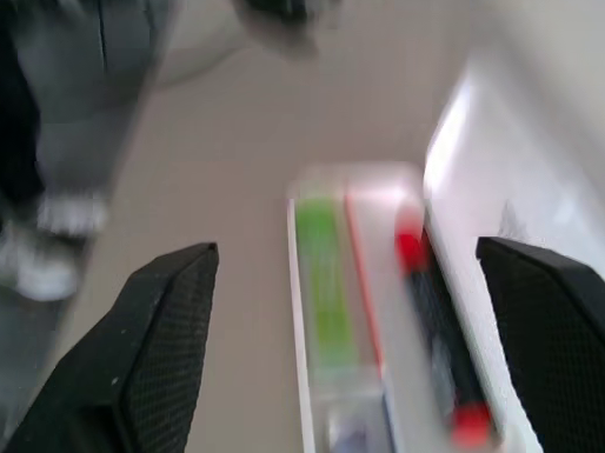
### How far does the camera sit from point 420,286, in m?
Point 420,286 is at a depth of 0.250 m.

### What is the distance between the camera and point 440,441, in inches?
Point 440,441 is at a depth of 8.0 in.

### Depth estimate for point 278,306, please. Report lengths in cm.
Point 278,306 sits 25.0 cm from the camera.

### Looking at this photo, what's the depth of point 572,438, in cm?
Point 572,438 has a depth from the camera of 6.8 cm.

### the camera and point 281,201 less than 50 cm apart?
Yep

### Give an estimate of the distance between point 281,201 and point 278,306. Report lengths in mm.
The estimated distance from point 278,306 to point 281,201 is 76 mm.

